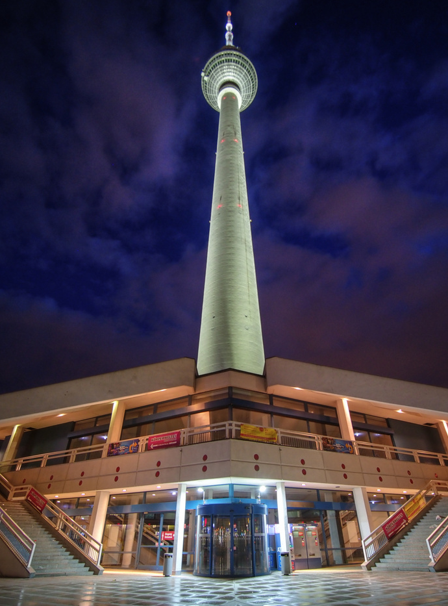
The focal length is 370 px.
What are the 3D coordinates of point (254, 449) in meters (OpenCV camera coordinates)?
(1.40, 6.74, 16.94)

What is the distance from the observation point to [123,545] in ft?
63.9

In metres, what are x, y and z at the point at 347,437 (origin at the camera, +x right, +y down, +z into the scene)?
(7.33, 7.96, 21.74)

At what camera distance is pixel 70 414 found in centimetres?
2566

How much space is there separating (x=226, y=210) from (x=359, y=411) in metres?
20.1

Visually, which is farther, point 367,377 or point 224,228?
point 224,228

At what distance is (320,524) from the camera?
18.9 metres

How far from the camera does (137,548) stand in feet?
61.9

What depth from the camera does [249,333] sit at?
87.4 feet

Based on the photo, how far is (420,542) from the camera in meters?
15.3

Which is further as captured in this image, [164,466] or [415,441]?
[415,441]

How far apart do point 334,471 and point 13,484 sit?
1994 centimetres

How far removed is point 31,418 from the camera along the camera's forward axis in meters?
24.7

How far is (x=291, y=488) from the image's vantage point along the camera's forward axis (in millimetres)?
18616

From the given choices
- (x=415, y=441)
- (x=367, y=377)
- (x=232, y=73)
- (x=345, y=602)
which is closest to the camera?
(x=345, y=602)

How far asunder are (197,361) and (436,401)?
54.8 ft

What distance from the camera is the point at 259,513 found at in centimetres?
1462

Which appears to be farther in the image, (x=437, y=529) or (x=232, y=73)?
(x=232, y=73)

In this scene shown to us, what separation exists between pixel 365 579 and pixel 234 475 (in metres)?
5.93

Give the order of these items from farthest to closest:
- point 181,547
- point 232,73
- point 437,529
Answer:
point 232,73 → point 181,547 → point 437,529

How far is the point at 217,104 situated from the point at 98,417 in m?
44.9

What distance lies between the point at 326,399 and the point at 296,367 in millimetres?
3706

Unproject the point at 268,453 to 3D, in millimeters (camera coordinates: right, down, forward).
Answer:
(2098, 7041, 17302)
